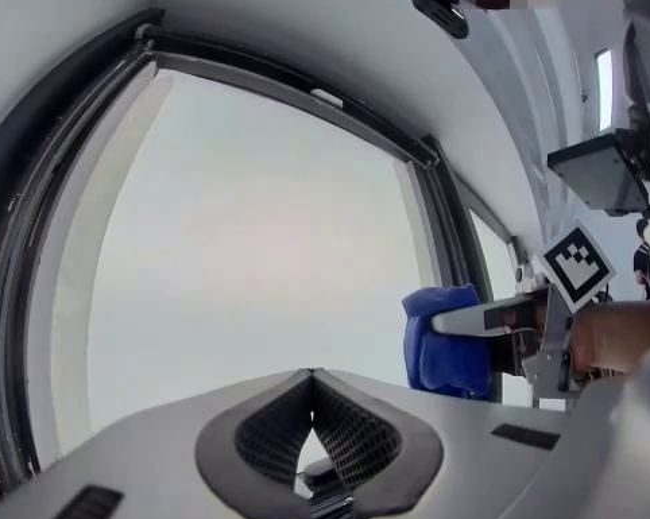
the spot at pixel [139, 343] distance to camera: 17.1 centimeters.
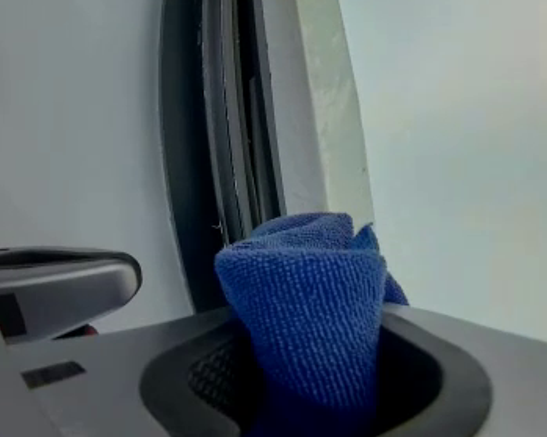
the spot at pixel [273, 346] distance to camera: 7.6 centimeters.
